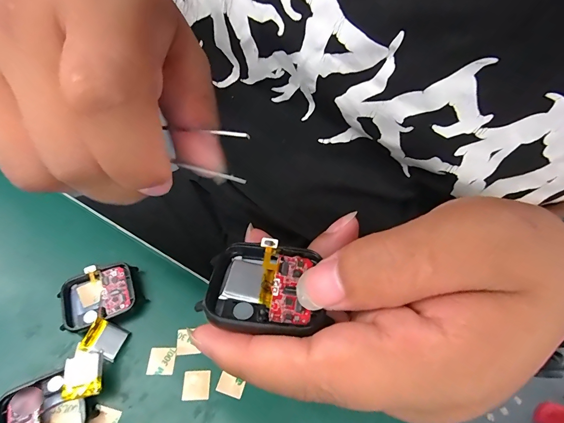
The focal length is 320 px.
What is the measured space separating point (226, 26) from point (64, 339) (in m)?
0.226

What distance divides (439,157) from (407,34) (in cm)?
6.9

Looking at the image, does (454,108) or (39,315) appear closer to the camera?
(454,108)

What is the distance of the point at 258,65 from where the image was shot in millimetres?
228

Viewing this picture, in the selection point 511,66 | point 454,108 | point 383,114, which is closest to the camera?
point 511,66

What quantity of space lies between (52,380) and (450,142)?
0.258 meters

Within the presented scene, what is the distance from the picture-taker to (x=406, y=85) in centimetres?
17.2

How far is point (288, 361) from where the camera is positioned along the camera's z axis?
9.8cm

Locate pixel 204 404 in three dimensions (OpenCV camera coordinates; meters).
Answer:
(-0.045, 0.111, 0.185)

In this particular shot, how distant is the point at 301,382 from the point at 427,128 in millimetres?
150

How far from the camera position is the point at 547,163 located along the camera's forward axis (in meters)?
0.171

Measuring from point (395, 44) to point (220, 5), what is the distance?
117 mm

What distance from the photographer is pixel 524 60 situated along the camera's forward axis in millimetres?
146

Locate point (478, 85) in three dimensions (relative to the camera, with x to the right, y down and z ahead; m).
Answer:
(0.096, -0.062, 0.159)

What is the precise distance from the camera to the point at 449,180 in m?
0.194

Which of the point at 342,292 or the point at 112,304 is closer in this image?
the point at 342,292

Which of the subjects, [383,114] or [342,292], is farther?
[383,114]

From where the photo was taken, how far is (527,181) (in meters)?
0.183

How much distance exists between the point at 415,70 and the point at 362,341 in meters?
0.138

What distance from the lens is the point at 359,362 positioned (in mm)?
93

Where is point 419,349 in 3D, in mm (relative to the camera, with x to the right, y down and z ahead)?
(39, 39, 91)

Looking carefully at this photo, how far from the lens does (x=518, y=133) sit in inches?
6.47

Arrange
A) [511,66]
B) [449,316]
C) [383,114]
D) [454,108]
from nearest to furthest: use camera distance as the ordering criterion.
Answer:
1. [449,316]
2. [511,66]
3. [454,108]
4. [383,114]
